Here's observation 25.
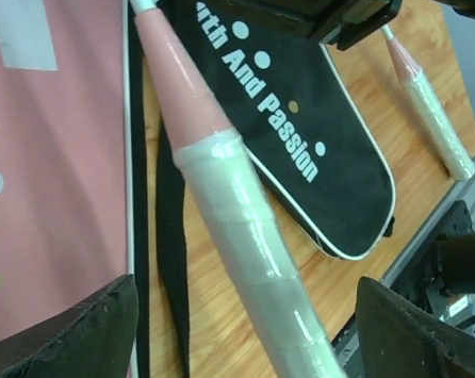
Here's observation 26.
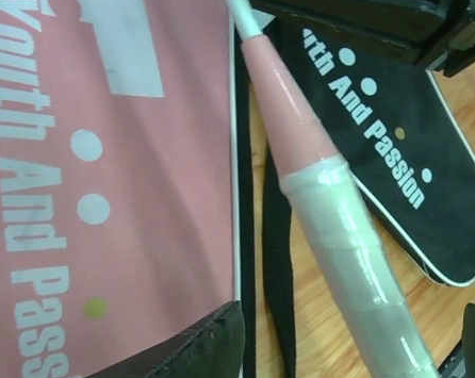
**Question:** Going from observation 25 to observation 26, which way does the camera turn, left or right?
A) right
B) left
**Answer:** B) left

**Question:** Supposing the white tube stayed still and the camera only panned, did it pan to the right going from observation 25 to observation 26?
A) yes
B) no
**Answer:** B) no

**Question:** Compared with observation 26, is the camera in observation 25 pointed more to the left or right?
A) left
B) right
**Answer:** B) right

